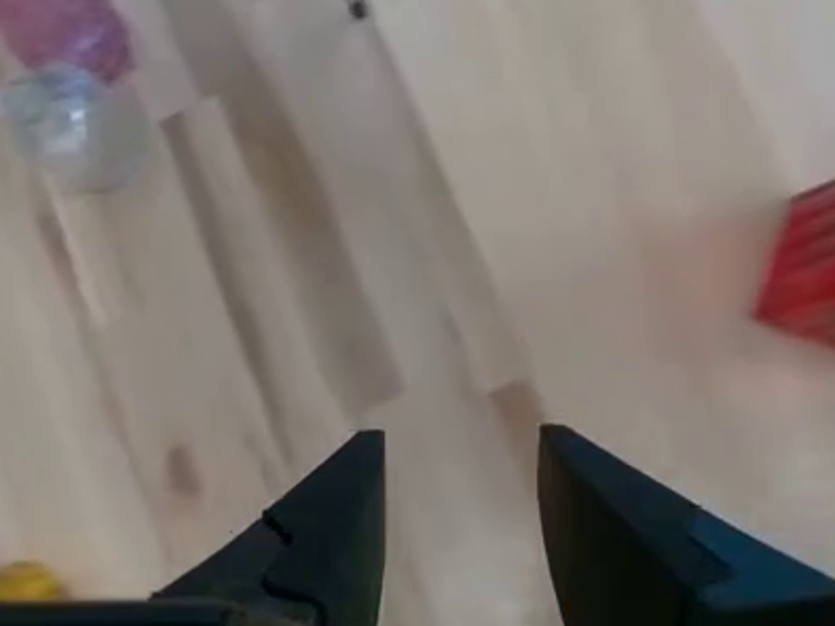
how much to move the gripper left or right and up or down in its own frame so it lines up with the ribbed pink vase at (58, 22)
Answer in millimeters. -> left 224 and up 93
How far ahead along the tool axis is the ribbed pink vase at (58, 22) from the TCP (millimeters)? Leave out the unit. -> 370
